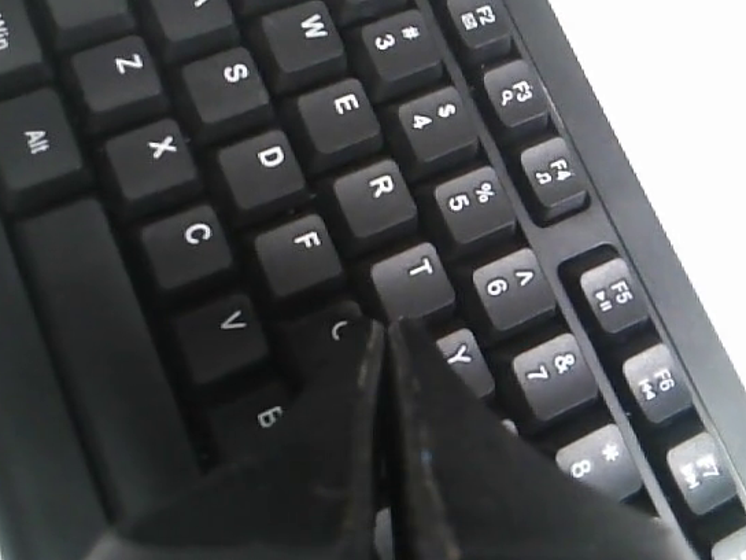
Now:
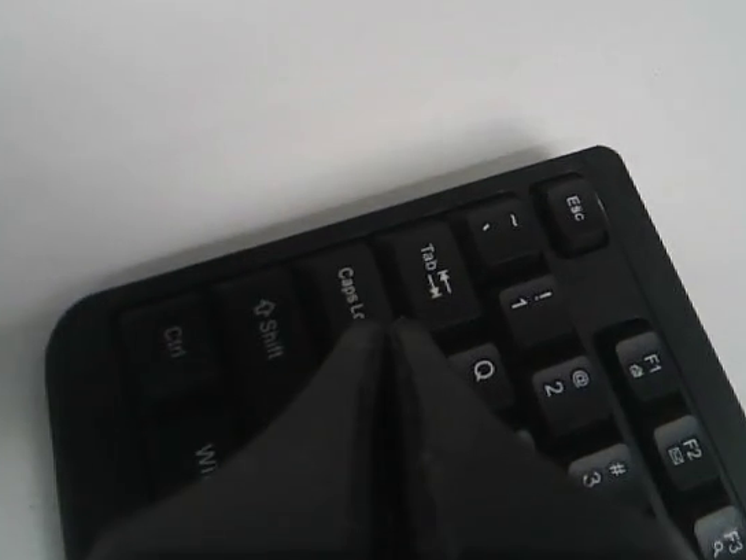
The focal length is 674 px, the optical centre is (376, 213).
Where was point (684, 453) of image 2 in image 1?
[477, 18]
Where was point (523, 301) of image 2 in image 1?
out of view
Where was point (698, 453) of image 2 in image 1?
[491, 19]
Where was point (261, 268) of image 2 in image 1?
out of view
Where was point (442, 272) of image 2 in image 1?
out of view
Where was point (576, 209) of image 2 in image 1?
out of view
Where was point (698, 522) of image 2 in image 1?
[488, 75]
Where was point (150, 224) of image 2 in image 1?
out of view
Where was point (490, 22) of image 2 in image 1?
out of view
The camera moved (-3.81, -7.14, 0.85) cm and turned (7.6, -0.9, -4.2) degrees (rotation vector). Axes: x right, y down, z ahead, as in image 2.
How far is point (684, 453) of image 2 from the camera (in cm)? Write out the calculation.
In image 1: (477, 18)
Lens distortion: small
With the camera's turn undone = (477, 18) rotated by (-7.6, 0.9, 4.2) degrees = (495, 119)
Disparity in y = 119 - 453 = -334 px
Pixels from centre = 119 - 213 = -94 px
Depth = (focal length * move down - pixels from centre * move ahead) / disparity = (674 * (-7.14) - (-94) * 0.85) / (-334) = (-4812.36 - (-79.9)) / (-334) = -4732.46 / (-334) = 14.2 cm
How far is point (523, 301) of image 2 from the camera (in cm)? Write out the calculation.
In image 1: out of view, so can't triangulate
Estimated depth: about 15.0 cm
